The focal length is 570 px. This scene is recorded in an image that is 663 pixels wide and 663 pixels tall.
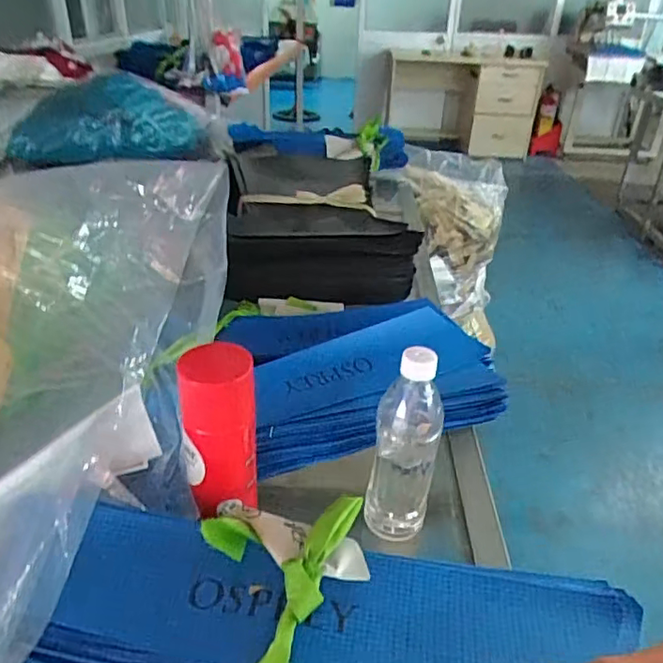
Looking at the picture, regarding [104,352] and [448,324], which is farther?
[448,324]

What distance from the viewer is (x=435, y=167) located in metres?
1.59

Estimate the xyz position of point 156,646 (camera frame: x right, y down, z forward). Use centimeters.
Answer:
(-12.3, 22.0, 39.8)

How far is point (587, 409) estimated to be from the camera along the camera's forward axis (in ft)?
5.37

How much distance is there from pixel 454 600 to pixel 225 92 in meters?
1.94

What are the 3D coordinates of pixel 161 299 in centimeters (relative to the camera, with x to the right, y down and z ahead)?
(-18.6, -3.5, 61.9)

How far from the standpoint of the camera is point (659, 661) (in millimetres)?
292

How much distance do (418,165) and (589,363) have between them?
861mm

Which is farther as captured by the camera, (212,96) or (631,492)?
(212,96)

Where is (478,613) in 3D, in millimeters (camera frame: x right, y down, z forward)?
(113, 217, 437)

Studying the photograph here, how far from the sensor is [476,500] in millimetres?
1424

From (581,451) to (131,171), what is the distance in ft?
4.47

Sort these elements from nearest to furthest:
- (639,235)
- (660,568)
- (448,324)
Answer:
(448,324)
(660,568)
(639,235)

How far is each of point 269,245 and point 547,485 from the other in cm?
101.6

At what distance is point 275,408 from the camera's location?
0.65 metres

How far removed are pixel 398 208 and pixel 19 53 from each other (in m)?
1.65

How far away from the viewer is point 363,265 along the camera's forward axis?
0.90 meters

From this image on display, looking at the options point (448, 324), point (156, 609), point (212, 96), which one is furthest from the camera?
point (212, 96)

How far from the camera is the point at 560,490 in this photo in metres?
1.44

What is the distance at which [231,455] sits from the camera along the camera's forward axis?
1.648 ft

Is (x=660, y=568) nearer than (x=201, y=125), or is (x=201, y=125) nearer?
(x=660, y=568)

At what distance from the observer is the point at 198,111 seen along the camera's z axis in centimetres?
166.1

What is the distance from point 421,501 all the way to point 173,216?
1.284 feet
